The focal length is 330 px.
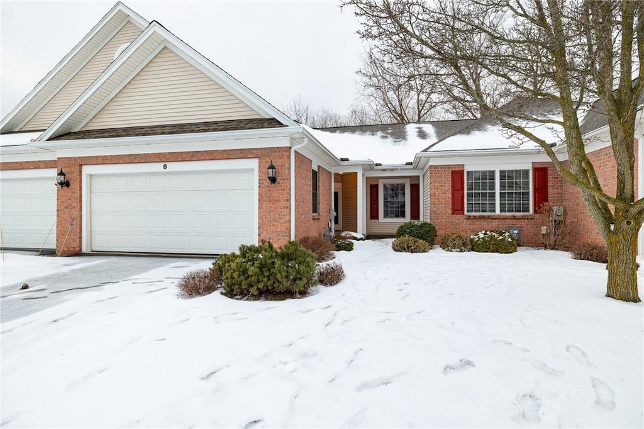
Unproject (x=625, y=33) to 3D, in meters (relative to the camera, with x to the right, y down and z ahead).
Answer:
(3.73, -2.23, 4.06)

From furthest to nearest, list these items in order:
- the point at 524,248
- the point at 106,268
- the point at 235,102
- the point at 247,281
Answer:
the point at 524,248, the point at 235,102, the point at 106,268, the point at 247,281

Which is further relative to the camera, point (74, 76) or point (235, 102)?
point (74, 76)

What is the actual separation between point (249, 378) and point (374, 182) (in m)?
13.4

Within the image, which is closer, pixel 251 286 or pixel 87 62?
pixel 251 286

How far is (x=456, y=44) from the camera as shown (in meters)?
4.33

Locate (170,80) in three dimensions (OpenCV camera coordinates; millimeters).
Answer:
(-4212, -3724, 9148)

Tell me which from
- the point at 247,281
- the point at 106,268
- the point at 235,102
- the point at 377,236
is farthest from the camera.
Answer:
the point at 377,236

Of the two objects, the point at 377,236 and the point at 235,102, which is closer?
the point at 235,102

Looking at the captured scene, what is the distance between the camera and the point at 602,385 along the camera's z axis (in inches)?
101

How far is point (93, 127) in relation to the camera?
968cm

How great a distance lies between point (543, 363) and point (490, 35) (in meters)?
3.96

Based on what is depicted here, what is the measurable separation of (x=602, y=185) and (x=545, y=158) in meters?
2.35

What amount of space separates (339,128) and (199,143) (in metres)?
10.0

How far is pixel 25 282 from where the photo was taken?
20.5 ft

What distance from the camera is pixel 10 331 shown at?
12.5ft

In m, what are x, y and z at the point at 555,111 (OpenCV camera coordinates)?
(7.66, -3.38, 10.85)

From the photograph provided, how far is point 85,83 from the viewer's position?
11828mm

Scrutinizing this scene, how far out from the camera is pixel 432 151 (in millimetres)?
11000

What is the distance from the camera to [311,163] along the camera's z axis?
1019cm

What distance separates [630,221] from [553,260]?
4067 millimetres

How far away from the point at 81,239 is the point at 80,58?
22.9 ft

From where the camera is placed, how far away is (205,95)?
9023mm
